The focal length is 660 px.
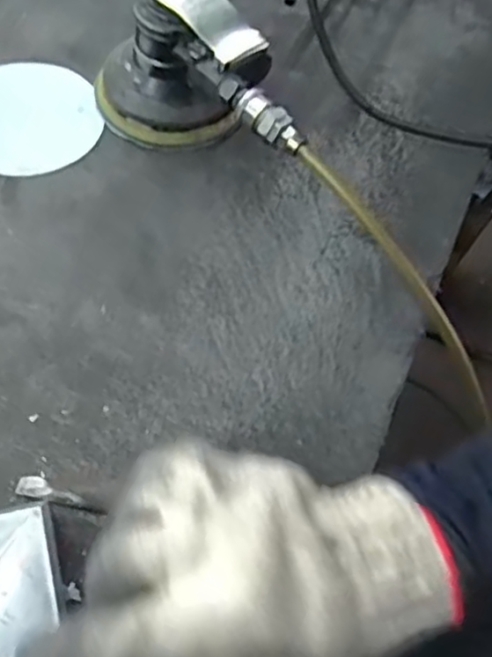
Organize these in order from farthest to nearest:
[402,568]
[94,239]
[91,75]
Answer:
[91,75]
[94,239]
[402,568]

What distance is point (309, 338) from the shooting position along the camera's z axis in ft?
1.394

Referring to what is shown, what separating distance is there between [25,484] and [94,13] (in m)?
0.410

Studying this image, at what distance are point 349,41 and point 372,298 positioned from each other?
260mm

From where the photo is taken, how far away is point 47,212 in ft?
1.452

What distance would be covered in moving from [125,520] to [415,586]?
12.8cm

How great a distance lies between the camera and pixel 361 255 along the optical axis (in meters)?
0.465

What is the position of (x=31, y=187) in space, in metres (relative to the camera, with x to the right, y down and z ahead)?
(-0.151, -0.098, 0.453)

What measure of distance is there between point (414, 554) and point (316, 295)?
18.8 cm

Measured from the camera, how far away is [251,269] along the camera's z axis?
0.447 m

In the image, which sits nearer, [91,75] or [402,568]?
[402,568]

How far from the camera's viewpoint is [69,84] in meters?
0.512

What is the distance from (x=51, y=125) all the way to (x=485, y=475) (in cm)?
37.3

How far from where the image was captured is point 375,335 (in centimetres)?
43.5

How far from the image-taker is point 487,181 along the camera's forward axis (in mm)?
1272

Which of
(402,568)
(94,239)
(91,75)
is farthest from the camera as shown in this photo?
(91,75)

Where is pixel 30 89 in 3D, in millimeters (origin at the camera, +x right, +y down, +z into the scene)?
(-167, -184, 503)

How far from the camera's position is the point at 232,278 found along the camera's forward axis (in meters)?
0.439

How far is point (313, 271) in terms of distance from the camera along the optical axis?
1.492 feet

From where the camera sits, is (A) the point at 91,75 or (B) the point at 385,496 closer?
(B) the point at 385,496

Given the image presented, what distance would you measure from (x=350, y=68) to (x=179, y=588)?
44.9 centimetres

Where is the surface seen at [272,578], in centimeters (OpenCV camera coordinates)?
(1.0, 9.9, 26.2)
